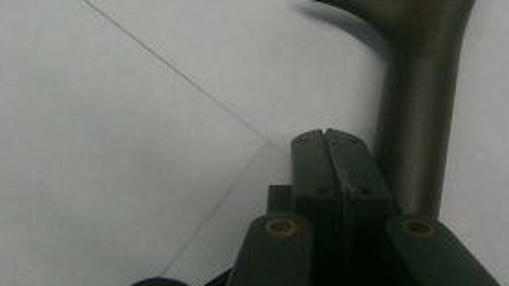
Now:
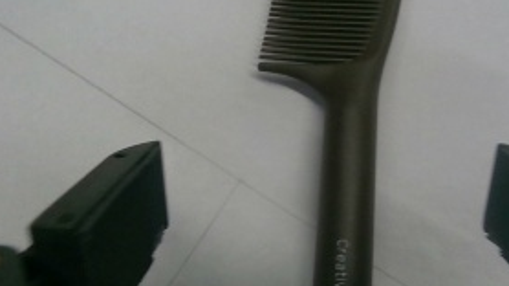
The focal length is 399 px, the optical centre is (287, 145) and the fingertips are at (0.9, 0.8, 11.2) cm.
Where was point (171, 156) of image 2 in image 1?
[185, 105]
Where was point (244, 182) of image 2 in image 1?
[273, 143]
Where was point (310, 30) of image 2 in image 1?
out of view
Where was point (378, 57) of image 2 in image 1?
out of view
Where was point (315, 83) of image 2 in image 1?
[379, 22]
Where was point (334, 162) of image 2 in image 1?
[395, 128]
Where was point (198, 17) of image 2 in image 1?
out of view
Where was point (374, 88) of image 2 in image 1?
[457, 36]
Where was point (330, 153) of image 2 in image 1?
[391, 115]
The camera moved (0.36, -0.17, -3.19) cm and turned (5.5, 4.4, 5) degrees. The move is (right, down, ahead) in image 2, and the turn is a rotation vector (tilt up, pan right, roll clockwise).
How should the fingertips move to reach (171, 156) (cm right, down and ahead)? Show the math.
In image 1: (185, 105)
Lens distortion: small
Without the rotation = (185, 105) rotated by (-5.5, -4.4, -5) degrees = (151, 153)
Shift in x = 151 − 171 = -20 px
Pixels from centre = 151 − 287 = -136 px
Depth = (focal length × move right − pixels from centre × move ahead) / shift = (399 × 0.36 − (-136) × (-3.19)) / (-20) = (143.64 − 433.84) / (-20) = -290.2 / (-20) = 14.5 cm
Right of the camera = (x − centre x) × depth / focal length = (171 − 287) × 14.5 / 399 = -4.2 cm
Down from the camera = (y − centre y) × depth / focal length = (156 − 145) × 14.5 / 399 = 0.4 cm
Offset = (right, down, depth) − fingertips = (-4.2, 0.4, 14.5) − (0.9, 0.8, 11.2) = (-5.1, -0.4, 3.3) cm
Between the fingers? no
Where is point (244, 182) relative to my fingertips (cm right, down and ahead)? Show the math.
In image 1: (273, 143)
Lens distortion: small
Without the rotation = (273, 143) rotated by (-5.5, -4.4, -5) degrees = (244, 184)
Shift in y = 184 − 182 = 2 px, too small to triangulate
Estimated depth ≈ 14.5 cm
Right of the camera = (x − centre x) × depth / focal length = (244 − 287) × 14.5 / 399 = -1.6 cm
Down from the camera = (y − centre y) × depth / focal length = (182 − 145) × 14.5 / 399 = 1.3 cm
Offset = (right, down, depth) − fingertips = (-1.6, 1.3, 14.5) − (0.9, 0.8, 11.2) = (-2.5, 0.5, 3.3) cm
Between the fingers? no
